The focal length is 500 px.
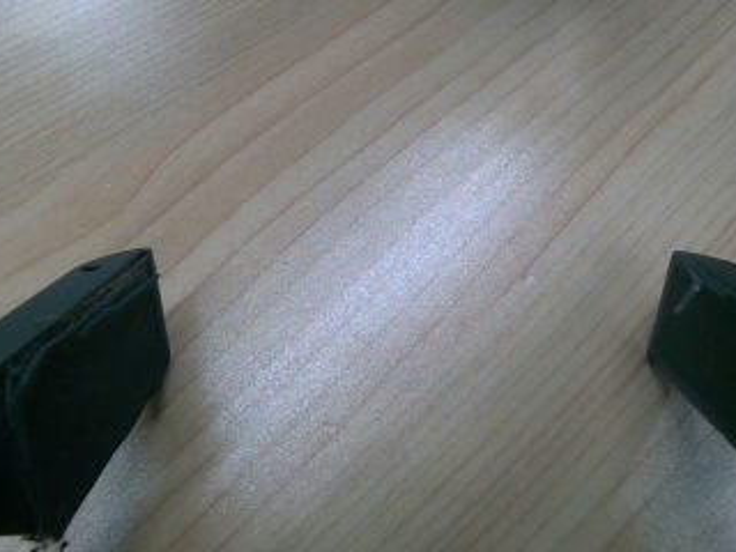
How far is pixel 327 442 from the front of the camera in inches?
3.55

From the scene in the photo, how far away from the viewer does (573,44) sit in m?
0.128

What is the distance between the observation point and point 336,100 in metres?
0.120

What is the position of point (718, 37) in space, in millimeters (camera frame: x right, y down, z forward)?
(93, -63, 129)

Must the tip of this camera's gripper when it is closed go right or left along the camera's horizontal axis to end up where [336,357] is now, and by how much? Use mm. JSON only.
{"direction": "left", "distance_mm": 18}

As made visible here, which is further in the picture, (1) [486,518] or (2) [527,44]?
(2) [527,44]

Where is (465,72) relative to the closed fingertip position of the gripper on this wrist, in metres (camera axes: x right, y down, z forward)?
(0.012, -0.057, 0.012)

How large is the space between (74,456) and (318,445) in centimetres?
4.0

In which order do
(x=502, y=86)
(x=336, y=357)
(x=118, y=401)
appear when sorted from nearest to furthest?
(x=118, y=401), (x=336, y=357), (x=502, y=86)

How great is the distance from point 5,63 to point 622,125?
0.152 meters

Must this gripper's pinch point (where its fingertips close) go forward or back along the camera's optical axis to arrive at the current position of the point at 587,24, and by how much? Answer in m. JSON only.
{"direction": "forward", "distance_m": 0.018}

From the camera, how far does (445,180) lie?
4.40 inches

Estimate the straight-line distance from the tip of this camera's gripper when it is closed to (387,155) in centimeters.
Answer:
3.5

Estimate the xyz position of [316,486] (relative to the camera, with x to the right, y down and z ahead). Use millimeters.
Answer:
(-9, 37, 87)

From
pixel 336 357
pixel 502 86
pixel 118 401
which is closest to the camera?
pixel 118 401

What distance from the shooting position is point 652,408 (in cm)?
9.3

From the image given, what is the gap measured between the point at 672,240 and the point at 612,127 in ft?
0.102

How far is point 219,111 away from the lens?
119mm

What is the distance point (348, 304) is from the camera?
100 mm

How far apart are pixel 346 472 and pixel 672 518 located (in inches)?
2.27

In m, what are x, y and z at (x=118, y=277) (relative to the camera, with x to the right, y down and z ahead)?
(-0.036, 0.000, 0.072)

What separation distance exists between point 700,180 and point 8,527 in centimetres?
13.9

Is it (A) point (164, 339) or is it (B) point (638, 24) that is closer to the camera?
(A) point (164, 339)

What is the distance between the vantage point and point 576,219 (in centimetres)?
10.8

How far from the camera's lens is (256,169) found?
0.370 ft

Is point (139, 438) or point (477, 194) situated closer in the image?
point (139, 438)

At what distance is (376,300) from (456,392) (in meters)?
0.024
